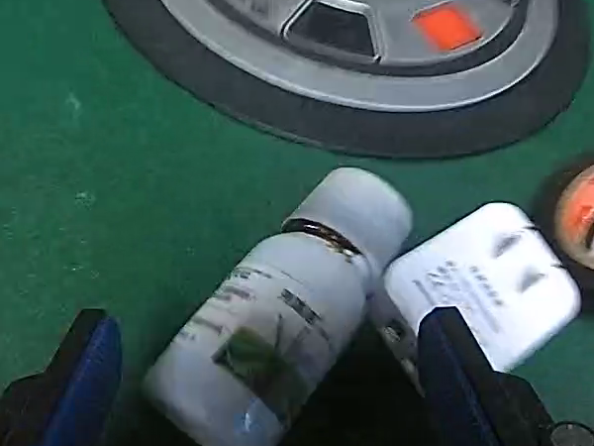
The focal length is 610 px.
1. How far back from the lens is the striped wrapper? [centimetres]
not in view
2. Give the pixel coordinates of a white plug adapter.
481,291
3. Do you have the green label in sight? True or false?
true
